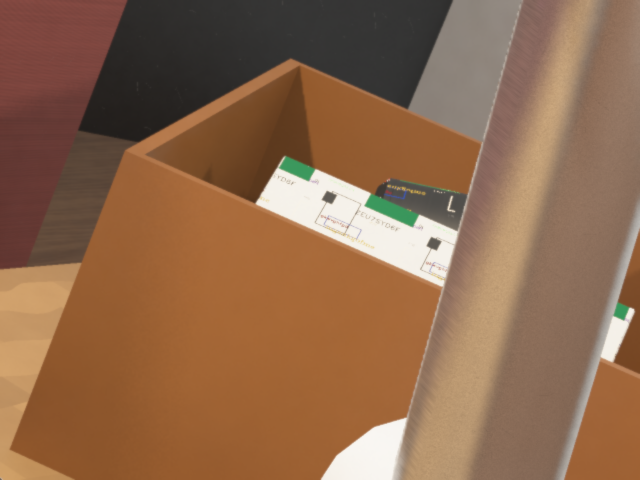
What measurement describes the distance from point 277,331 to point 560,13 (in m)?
0.36

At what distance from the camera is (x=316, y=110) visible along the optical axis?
64.62 inches

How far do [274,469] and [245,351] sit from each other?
62 millimetres

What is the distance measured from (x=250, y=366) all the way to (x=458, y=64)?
419.4cm

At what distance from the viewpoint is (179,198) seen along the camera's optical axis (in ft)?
4.14

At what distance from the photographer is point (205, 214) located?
125.9 centimetres

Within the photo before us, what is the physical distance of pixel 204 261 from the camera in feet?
4.15

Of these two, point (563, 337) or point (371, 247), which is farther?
point (371, 247)

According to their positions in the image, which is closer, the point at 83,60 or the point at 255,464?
the point at 255,464

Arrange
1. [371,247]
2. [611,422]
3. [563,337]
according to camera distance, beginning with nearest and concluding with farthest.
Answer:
[563,337]
[611,422]
[371,247]

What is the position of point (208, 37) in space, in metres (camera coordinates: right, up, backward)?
(-0.226, 0.410, -5.135)

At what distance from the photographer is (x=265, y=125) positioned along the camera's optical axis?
1608 mm

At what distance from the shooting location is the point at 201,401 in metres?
1.28

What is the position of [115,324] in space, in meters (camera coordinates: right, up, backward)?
(-0.103, -0.043, -1.279)

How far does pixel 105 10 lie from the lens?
1.87m

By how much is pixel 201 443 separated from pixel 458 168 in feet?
1.33

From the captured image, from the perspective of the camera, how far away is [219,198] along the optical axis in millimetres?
1256

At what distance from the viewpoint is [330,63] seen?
5347 millimetres

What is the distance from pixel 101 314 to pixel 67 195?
332.8cm

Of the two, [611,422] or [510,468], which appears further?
[611,422]

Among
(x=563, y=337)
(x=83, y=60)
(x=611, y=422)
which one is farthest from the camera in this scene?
(x=83, y=60)

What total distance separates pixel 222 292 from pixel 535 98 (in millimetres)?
343

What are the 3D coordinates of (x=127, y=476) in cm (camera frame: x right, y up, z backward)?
(-9.8, -12.1, -129.3)
